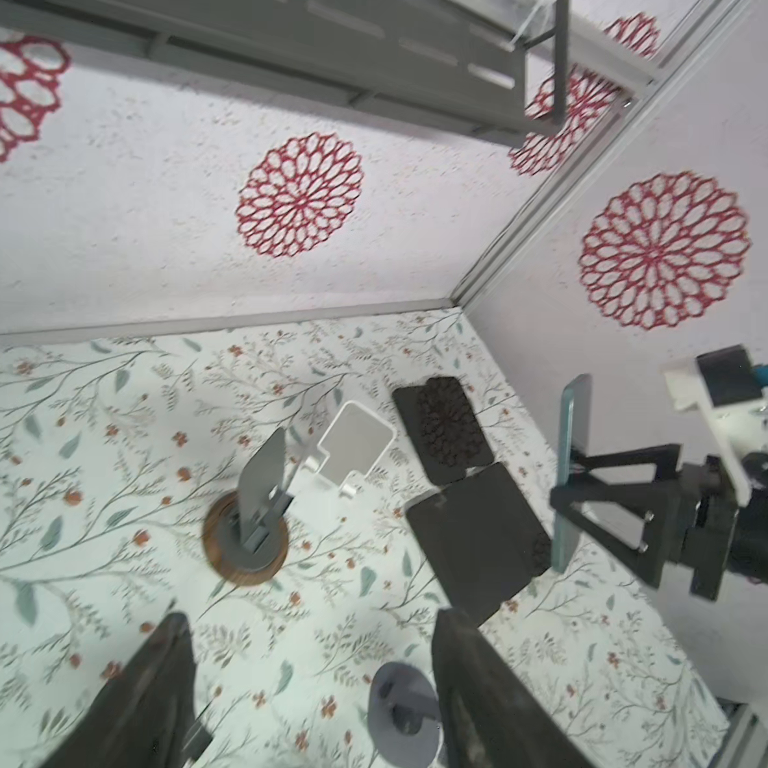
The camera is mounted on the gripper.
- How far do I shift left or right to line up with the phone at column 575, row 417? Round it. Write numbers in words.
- twenty-one centimetres to the right
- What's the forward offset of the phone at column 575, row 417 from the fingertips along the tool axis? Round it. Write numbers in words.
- twenty-four centimetres
